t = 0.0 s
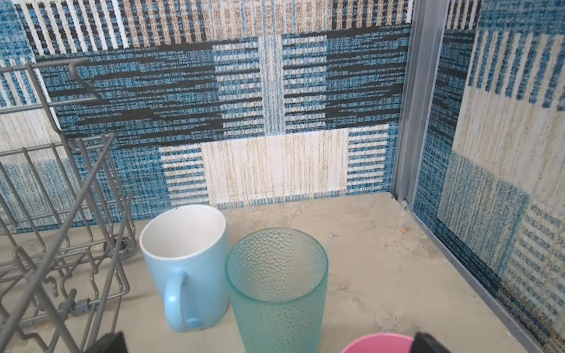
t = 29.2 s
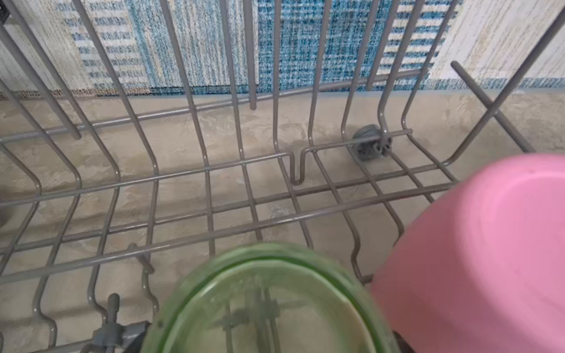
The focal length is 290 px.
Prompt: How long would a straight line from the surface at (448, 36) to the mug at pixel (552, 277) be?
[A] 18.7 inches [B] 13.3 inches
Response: [B]

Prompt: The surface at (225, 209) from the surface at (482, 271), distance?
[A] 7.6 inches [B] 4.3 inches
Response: [A]

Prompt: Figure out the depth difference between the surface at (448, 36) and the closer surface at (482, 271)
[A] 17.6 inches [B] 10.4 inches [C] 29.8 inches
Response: [B]

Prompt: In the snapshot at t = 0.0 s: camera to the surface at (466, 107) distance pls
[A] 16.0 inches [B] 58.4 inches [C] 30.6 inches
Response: [A]

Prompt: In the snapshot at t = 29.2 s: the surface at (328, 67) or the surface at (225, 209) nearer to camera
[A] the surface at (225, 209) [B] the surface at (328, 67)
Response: [A]

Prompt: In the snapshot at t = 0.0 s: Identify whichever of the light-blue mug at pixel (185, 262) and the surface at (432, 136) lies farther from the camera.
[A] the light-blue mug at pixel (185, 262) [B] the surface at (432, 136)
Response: [B]

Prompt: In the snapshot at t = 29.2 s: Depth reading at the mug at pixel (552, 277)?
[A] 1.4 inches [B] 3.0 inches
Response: [B]

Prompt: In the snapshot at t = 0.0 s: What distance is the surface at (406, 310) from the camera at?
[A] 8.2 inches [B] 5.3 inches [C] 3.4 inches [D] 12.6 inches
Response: [D]

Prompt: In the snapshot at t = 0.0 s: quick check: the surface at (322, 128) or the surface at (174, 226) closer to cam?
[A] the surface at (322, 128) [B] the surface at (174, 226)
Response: [B]

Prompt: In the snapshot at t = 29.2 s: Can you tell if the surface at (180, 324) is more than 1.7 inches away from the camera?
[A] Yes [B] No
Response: [A]

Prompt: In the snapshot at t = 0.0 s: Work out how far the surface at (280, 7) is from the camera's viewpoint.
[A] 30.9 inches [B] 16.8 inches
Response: [B]

